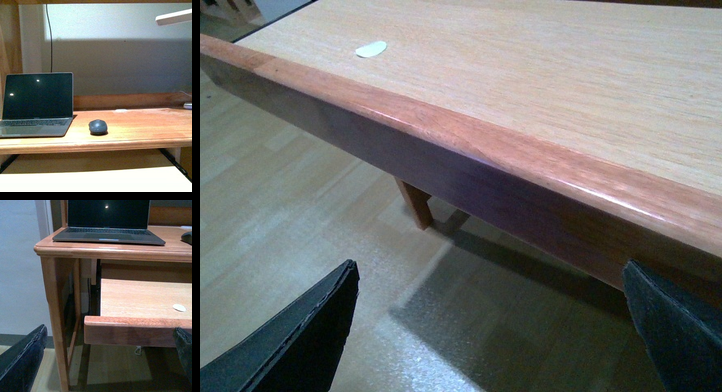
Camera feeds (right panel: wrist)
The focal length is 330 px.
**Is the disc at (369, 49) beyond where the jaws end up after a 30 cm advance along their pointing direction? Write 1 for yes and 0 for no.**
0

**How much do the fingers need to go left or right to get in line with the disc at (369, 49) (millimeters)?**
80 mm left.

